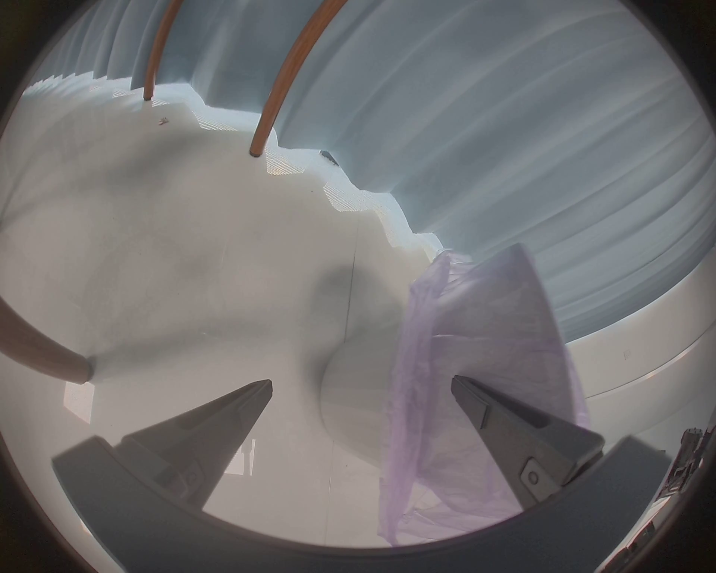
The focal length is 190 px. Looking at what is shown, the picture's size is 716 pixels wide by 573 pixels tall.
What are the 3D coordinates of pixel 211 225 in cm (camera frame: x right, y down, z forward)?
(-20.2, -8.5, 22.0)

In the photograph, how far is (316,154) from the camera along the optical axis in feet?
1.470

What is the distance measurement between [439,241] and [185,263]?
689 millimetres

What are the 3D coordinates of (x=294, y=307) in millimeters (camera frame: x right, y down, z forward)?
(-87, 29, 257)

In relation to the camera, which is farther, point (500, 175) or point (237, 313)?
point (500, 175)

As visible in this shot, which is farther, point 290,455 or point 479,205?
point 479,205

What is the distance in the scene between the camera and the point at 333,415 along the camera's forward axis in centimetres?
20.6

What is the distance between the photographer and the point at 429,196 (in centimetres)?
46.9

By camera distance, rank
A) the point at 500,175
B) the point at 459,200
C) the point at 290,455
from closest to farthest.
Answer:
1. the point at 290,455
2. the point at 500,175
3. the point at 459,200

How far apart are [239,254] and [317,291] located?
0.124m

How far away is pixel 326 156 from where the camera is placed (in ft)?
1.530

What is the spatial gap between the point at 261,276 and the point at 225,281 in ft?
0.161

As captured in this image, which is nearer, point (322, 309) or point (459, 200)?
point (322, 309)

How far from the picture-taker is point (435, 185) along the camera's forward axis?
451 millimetres

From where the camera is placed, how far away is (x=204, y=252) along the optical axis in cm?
20.4

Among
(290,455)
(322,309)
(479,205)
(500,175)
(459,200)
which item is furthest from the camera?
(479,205)

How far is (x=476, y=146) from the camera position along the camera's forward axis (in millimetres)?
354

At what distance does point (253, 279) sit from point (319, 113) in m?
0.349

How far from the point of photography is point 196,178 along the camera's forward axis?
0.222 meters

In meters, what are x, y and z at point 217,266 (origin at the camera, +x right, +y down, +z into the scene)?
(-0.177, -0.026, 0.209)

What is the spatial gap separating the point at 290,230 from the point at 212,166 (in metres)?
0.185

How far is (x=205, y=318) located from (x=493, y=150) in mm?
614

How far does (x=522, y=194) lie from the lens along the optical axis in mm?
424
